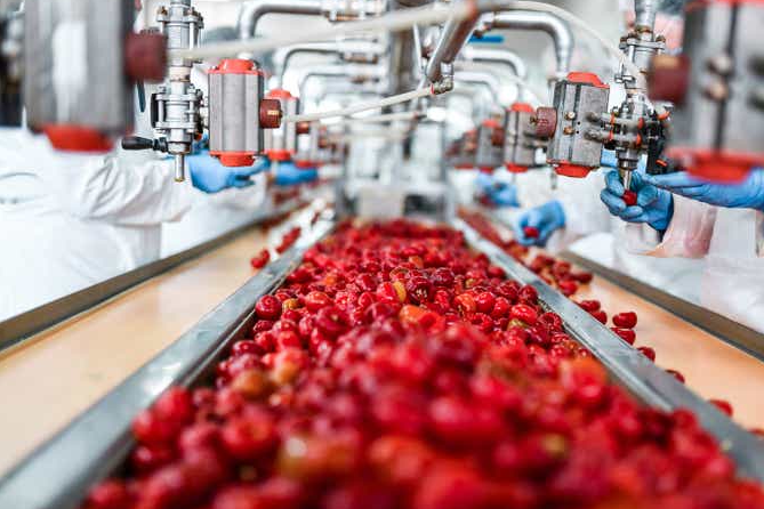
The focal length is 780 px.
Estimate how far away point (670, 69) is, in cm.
71.4
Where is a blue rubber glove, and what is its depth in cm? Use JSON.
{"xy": [720, 191], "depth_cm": 112.3}
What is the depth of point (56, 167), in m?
1.503
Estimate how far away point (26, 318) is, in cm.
106.8
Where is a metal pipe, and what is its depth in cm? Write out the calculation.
Position in the image: (541, 25)
Endpoints: (488, 14), (573, 48)
Size in the image = √((573 − 488)² + (48 − 14)²) = 92 px
True size ≈ 19.4 cm
Depth = focal length × true size / size in the image = 780 × 19.4 / 92 = 164.5 cm
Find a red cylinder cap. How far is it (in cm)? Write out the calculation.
Position in the image: (78, 139)
Endpoints: (42, 131), (112, 145)
Size in the image = √((112 − 42)² + (145 − 131)²) = 71 px
True size ≈ 6.6 cm
Depth = focal length × true size / size in the image = 780 × 6.6 / 71 = 72.5 cm
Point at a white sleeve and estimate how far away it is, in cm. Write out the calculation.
Position in the image: (119, 188)
Endpoints: (50, 178), (190, 200)
Size in the image = √((190 − 50)² + (200 − 178)²) = 142 px
True size ≈ 28.7 cm
Depth = focal length × true size / size in the image = 780 × 28.7 / 142 = 157.6 cm
